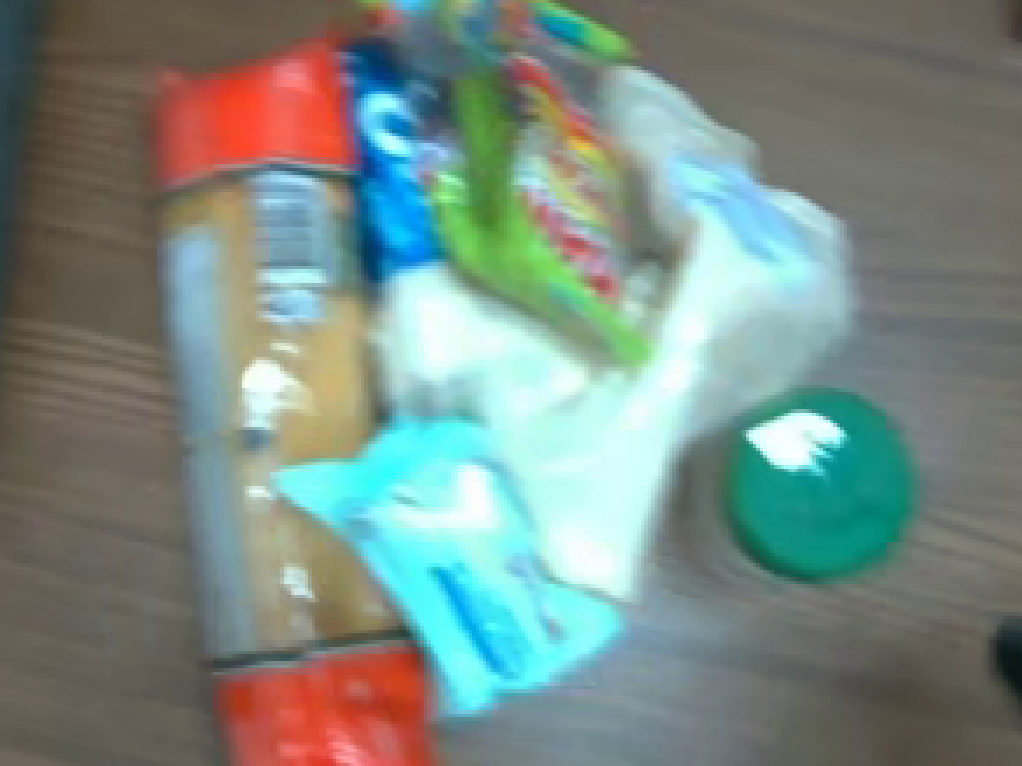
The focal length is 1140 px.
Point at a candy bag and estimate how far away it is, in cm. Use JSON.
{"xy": [421, 505], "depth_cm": 38.8}
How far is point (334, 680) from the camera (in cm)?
38.9
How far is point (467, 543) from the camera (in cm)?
39.2
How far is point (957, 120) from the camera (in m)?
0.518
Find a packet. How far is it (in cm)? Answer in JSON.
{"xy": [313, 652], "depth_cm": 38.9}
